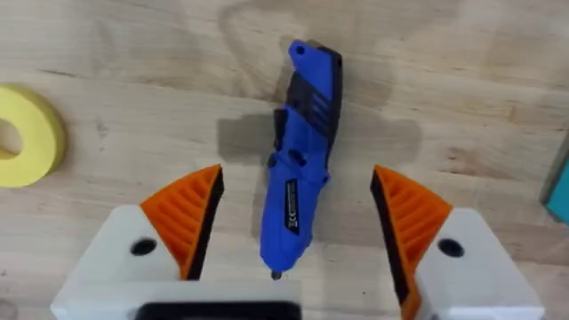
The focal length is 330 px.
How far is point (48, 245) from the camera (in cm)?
32.4
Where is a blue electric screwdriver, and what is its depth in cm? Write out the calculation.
Location: (307, 119)
Opposite edges: (269, 157), (327, 166)
Size in pixels = √((327 - 269)² + (166 - 157)²) = 59 px
True size ≈ 5.0 cm
Distance from the camera = focal length · true size / size in pixels = 330 · 5.0 / 59 = 28.0 cm
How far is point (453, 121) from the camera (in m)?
0.305
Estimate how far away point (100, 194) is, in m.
0.310
